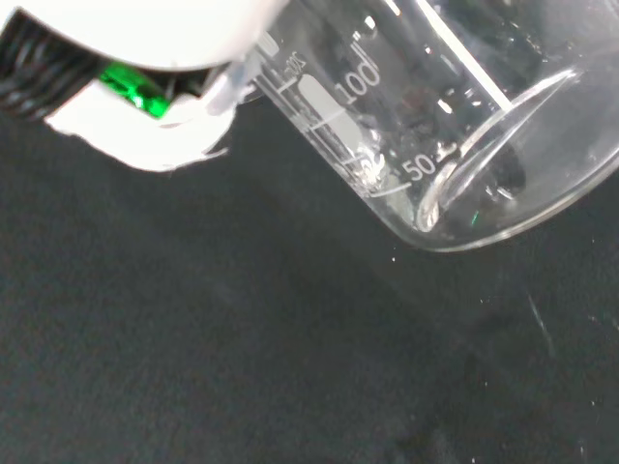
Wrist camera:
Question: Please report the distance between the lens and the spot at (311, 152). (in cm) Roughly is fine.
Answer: About 24 cm from the camera.

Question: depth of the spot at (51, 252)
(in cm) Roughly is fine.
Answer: The depth is 23 cm.

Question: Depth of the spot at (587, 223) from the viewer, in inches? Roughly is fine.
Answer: I'd say 10 in.

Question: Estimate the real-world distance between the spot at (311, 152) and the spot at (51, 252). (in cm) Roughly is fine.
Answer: Best guess: 11 cm.

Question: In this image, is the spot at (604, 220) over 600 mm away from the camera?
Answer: no

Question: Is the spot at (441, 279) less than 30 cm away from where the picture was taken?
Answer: yes

